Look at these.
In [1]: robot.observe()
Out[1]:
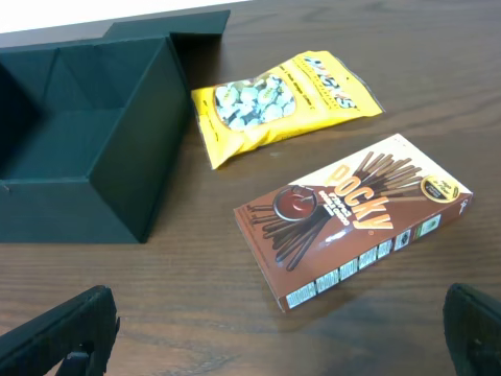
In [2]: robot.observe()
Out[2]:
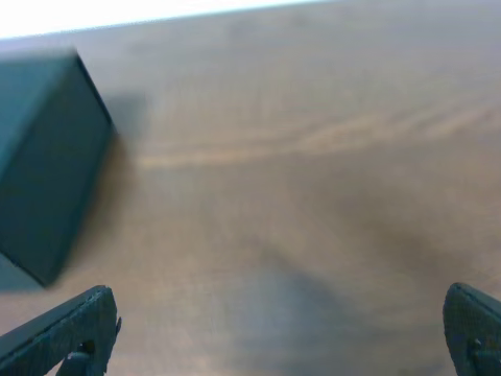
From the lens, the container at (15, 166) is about 22 centimetres away.
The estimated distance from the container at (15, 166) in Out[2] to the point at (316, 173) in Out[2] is 21 centimetres.
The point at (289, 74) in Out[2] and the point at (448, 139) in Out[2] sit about 19 centimetres from each other.
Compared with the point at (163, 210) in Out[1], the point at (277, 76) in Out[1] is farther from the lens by 5 centimetres.
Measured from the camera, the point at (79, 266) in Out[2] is 26 centimetres away.
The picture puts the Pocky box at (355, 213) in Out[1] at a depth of 22 centimetres.
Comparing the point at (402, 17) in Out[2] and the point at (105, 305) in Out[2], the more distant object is the point at (402, 17) in Out[2].
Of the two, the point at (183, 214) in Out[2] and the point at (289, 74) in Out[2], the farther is the point at (289, 74) in Out[2].
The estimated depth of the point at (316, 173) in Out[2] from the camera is 29 centimetres.
